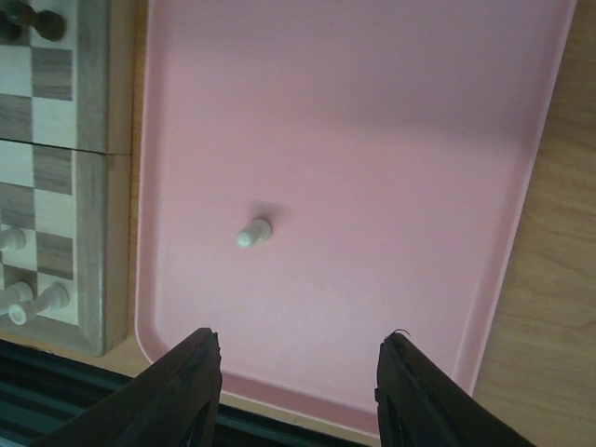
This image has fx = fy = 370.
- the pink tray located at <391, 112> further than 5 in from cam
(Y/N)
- Y.
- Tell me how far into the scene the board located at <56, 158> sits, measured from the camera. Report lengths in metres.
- 0.23 m.
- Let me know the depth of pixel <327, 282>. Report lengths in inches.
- Looks like 9 in.
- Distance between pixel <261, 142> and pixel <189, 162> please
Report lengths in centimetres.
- My estimate is 5 cm.
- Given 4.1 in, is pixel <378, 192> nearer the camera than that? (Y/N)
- N.
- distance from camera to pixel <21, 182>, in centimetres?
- Pixel <21, 182> sits about 24 cm away.
